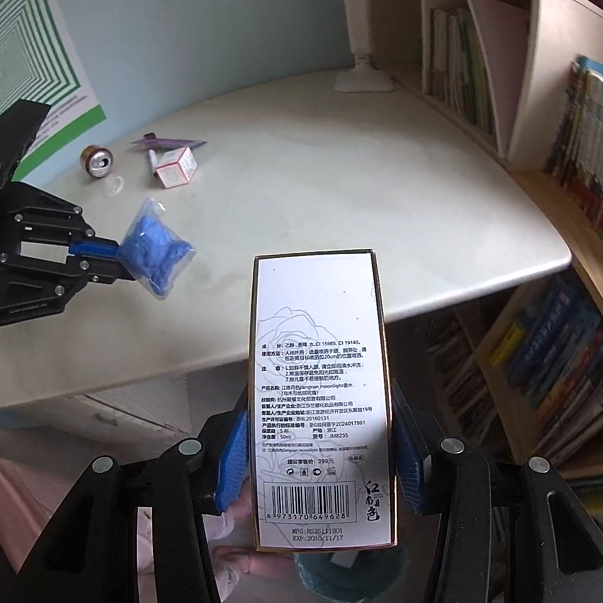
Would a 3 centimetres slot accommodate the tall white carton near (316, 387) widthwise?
No

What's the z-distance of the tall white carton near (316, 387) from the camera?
Roughly 10.0 centimetres

